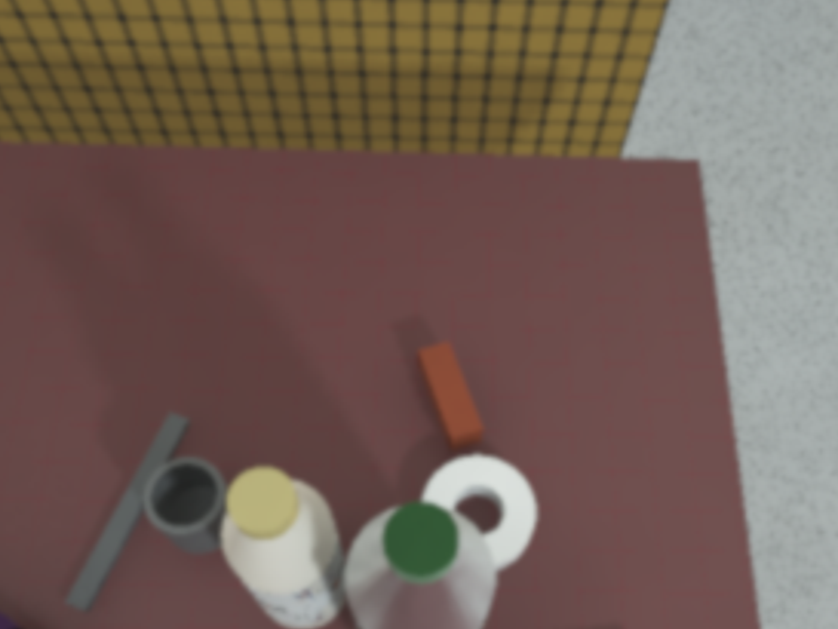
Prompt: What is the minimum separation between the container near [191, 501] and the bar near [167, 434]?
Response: 1.3 cm

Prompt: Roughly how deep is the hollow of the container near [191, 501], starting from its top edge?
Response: 3.9 cm

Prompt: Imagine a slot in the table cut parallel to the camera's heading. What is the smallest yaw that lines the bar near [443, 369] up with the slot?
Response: 19 degrees

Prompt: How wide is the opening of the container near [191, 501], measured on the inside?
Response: 3.8 cm

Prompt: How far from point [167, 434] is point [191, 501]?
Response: 5.0 cm

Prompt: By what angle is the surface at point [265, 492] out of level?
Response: 0 degrees

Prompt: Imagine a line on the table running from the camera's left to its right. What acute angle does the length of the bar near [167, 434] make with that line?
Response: 69 degrees

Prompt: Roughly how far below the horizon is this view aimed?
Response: 60 degrees

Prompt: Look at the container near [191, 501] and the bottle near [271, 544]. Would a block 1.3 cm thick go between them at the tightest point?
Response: Yes

